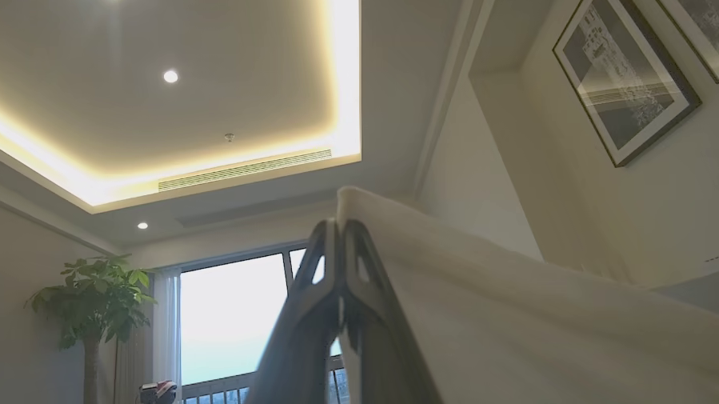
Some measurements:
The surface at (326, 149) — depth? approximately 126.6 in
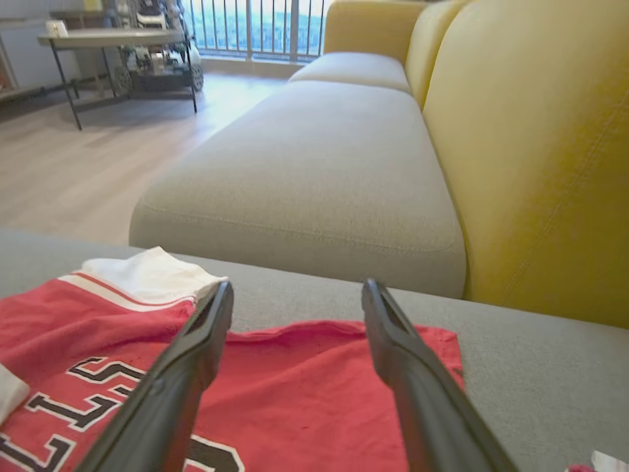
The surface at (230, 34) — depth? approximately 137.6 in
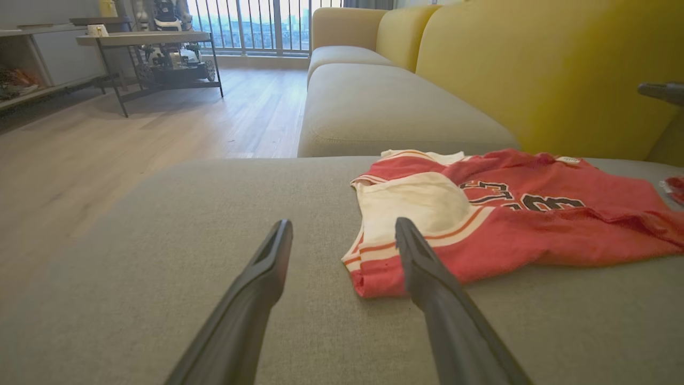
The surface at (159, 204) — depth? approximately 12.2 in
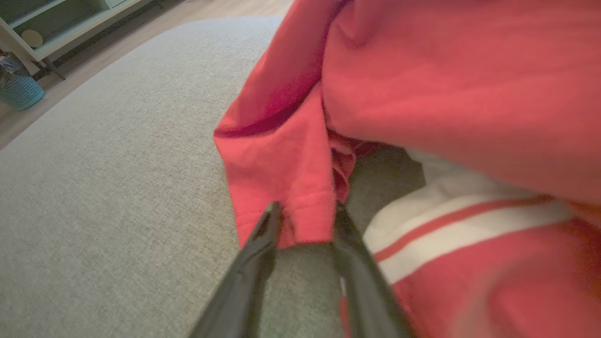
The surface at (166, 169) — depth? approximately 6.2 in
